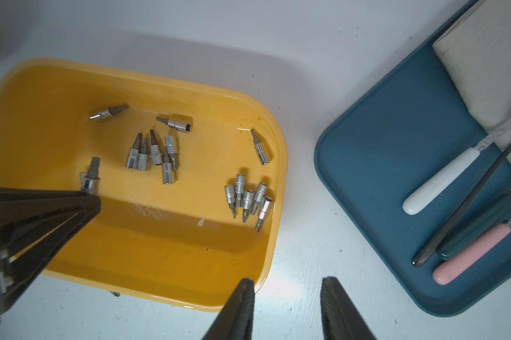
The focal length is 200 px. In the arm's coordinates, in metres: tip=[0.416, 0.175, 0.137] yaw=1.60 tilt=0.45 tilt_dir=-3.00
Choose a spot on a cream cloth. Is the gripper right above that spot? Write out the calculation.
Cream cloth: pixel (492, 50)
Going straight down, the gripper lands at: (278, 236)
Error right in the image ≈ 0.191 m
Error up in the image ≈ 0.153 m
Image right, in the arm's axes = (cos(yaw), sin(yaw)) = (cos(1.60), sin(1.60)) = (-0.029, 1.000)
Image up, in the arm's axes = (-sin(yaw), cos(yaw)) = (-1.000, -0.029)
Move = error right × image right + error up × image up = 0.191 × (-0.029, 1.000) + 0.153 × (-1.000, -0.029) = (-0.159, 0.187) m
Goal = tip + move = (0.416, 0.175) + (-0.159, 0.187) = (0.257, 0.362) m
Distance to move = √((-0.159)² + 0.187²) = 0.245 m
Lined up (within 0.02 m)? 0.245 ≥ 0.02, so no
